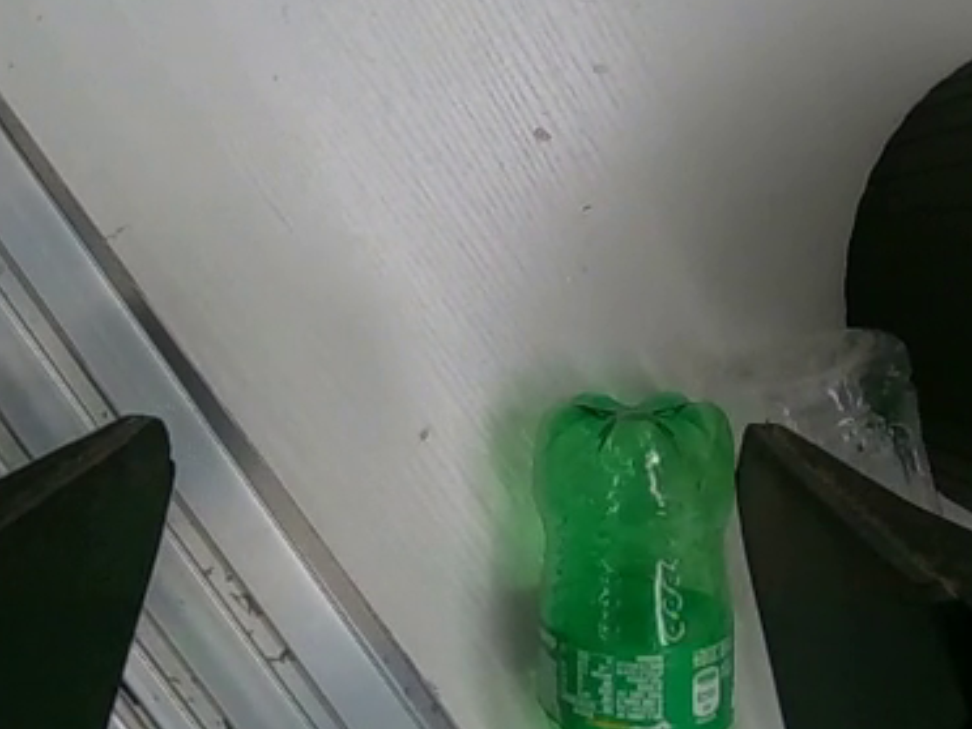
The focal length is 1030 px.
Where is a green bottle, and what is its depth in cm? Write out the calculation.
Pixel: (633, 657)
Edge pixels: (541, 657), (732, 655)
Size in the image = √((732 - 541)² + (657 - 655)²) = 191 px
Physical size ≈ 5.6 cm
Distance = focal length × physical size / size in the image = 1030 × 5.6 / 191 = 30.2 cm
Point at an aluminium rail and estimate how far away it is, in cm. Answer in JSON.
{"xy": [61, 346], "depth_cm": 31.2}
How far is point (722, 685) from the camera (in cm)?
30.2
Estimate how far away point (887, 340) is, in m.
0.31
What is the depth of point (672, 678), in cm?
29.2
